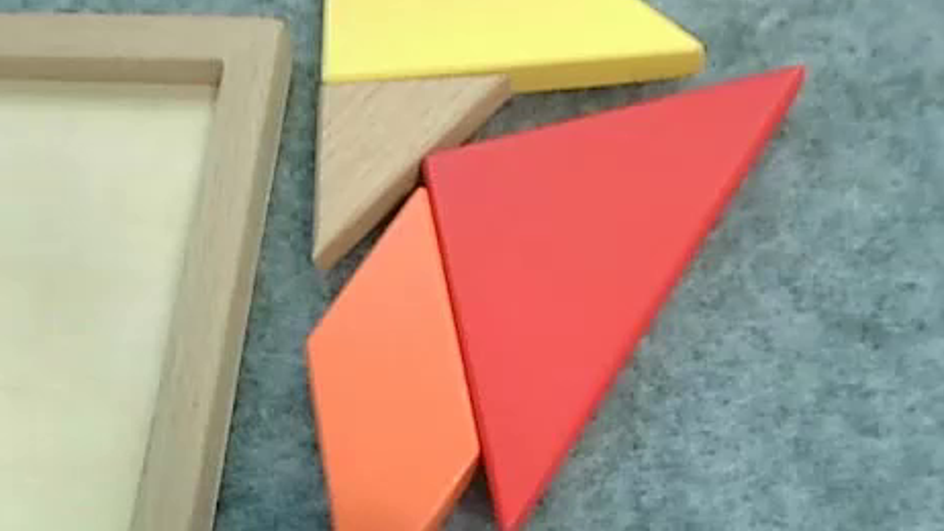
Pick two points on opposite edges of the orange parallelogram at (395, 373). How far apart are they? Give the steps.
Physical size: about 2.5 cm
Edge pixels: (310, 389), (463, 361)
Size in the image = sqrt((463 - 310)^2 + (389 - 361)^2) = 156 px
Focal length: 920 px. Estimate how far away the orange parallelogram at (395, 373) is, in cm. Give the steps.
Distance from the camera = focal length * physical size / size in the image = 920 * 2.5 / 156 = 14.7 cm
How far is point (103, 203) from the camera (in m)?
0.168
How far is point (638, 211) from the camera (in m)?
0.151
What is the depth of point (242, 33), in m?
0.170
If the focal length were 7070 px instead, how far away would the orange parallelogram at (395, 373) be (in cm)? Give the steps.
Distance from the camera = focal length * physical size / size in the image = 7070 * 2.5 / 156 = 113.3 cm
